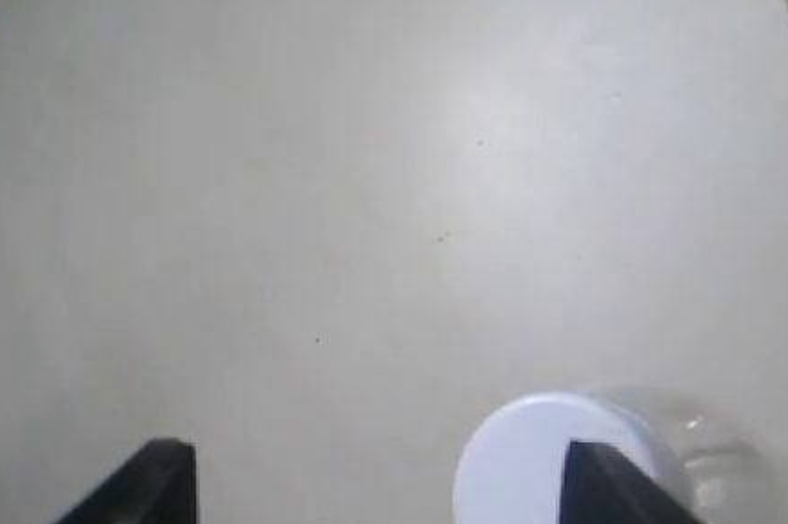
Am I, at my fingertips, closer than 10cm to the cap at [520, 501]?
yes

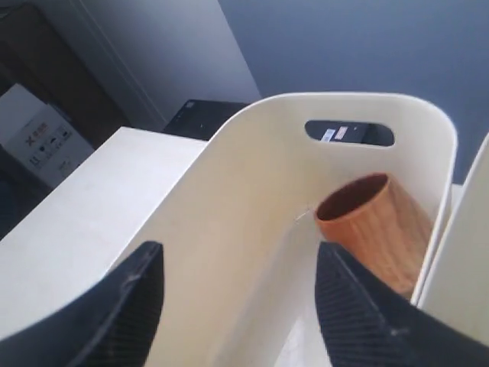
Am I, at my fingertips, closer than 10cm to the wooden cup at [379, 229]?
no

